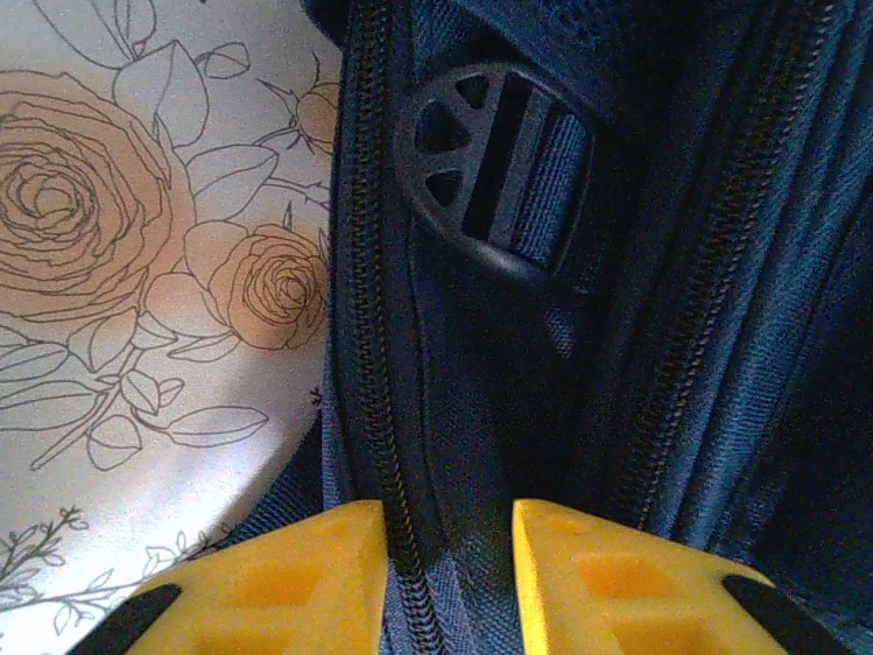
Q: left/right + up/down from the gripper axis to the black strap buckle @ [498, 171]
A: 0.009 m to the right and 0.054 m up
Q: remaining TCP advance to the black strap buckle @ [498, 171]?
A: 0.035 m
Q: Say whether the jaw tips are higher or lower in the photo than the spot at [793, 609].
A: Higher
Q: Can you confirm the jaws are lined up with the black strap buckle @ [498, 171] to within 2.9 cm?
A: No
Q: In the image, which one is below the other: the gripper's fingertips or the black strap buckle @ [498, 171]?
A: The gripper's fingertips
